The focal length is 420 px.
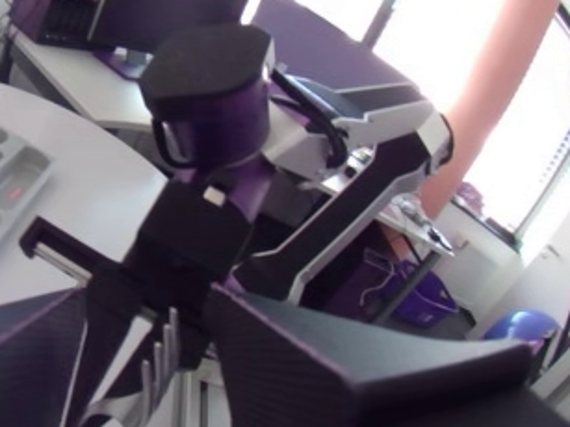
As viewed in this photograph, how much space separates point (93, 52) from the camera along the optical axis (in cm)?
130.9

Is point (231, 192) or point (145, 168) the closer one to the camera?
point (231, 192)

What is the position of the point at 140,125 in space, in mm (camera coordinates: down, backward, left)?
(-235, -1048, 377)

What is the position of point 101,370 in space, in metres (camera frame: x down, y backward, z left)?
(0.079, -0.183, 0.085)

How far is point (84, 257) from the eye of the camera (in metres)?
0.195

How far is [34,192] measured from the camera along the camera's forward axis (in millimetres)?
550

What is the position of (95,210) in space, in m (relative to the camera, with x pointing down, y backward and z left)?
(-0.003, -0.642, 0.309)

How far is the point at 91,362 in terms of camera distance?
18.0cm

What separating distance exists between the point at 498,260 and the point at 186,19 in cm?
305.3

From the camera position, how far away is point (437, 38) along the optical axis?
2361mm

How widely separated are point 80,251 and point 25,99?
80.6cm

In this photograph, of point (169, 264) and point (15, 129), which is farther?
point (15, 129)

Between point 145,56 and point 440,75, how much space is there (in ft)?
6.099

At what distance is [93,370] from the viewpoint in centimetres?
18.0

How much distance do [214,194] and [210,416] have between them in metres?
0.337

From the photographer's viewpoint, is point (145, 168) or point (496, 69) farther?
point (496, 69)

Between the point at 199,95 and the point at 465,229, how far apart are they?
10.402 ft

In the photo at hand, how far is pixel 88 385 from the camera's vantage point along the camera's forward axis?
0.583 ft

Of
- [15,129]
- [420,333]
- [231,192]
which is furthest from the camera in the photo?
[420,333]

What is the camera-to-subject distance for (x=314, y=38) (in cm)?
172.4

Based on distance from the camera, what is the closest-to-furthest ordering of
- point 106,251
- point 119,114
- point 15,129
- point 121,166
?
point 106,251 < point 15,129 < point 121,166 < point 119,114

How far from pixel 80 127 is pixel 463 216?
277.6 centimetres

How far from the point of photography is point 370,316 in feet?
7.239
